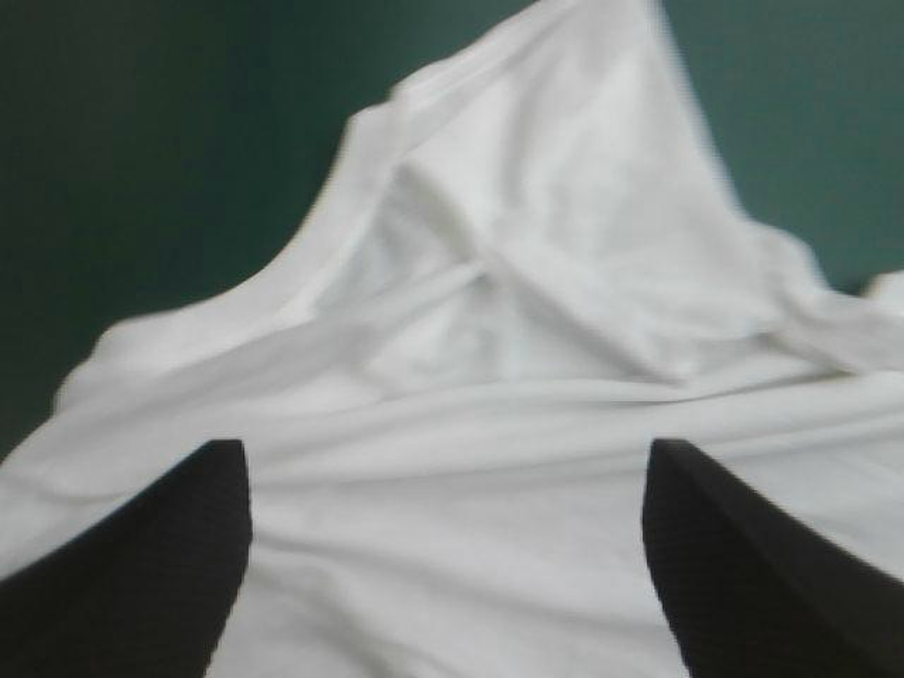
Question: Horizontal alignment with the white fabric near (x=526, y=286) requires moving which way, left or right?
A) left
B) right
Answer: B) right

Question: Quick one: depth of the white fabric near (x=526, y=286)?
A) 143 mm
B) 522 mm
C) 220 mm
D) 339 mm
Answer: D) 339 mm

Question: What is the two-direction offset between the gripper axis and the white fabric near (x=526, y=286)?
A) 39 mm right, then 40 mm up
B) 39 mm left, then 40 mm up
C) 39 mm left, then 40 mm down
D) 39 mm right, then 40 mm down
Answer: D) 39 mm right, then 40 mm down

